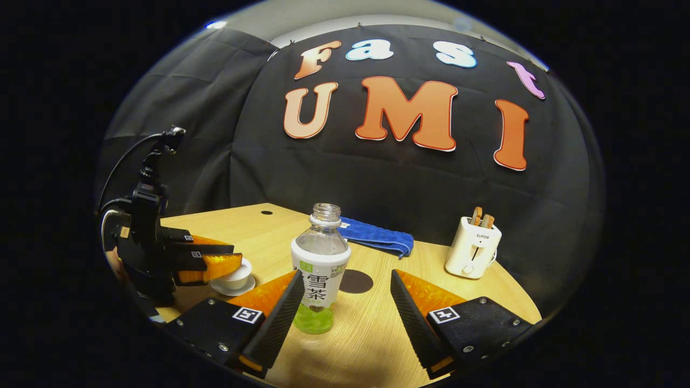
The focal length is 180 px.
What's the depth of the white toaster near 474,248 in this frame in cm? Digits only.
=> 33.5
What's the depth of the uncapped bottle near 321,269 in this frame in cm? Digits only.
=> 14.3
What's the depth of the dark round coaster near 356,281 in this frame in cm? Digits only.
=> 34.8
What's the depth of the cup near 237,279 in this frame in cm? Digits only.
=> 20.5
